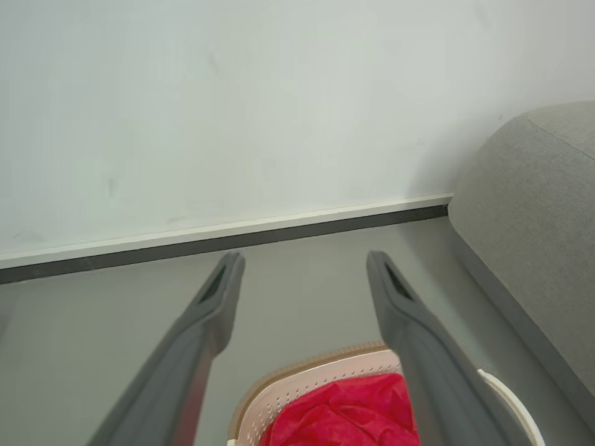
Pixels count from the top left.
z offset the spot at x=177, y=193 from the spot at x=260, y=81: 91 millimeters
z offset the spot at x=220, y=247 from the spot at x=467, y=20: 185 millimeters
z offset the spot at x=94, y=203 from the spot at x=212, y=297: 459 millimeters
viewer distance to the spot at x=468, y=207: 547 millimeters
